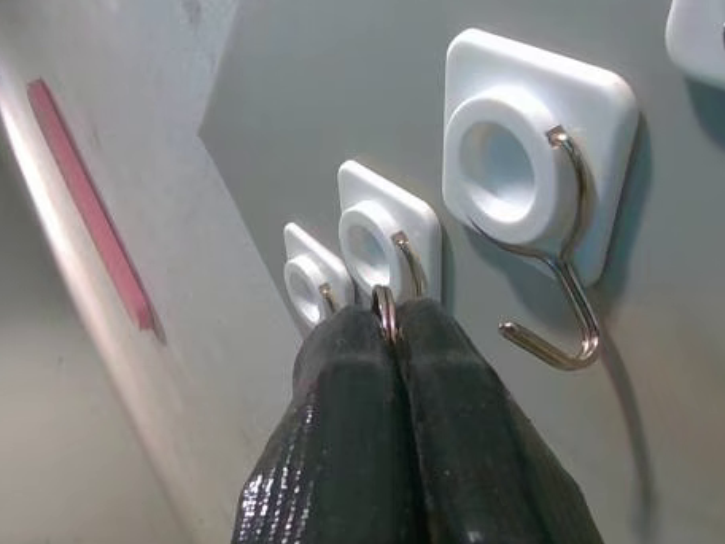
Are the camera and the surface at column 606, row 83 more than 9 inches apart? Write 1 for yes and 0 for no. 0
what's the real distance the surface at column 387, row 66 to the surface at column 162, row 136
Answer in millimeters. ~215 millimeters.
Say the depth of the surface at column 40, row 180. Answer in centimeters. ~87.7 centimeters.
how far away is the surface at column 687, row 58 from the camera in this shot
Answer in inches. ~3.3 inches.
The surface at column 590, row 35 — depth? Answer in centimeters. ~10.1 centimeters.
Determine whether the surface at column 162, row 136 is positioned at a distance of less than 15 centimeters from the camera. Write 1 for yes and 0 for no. 0
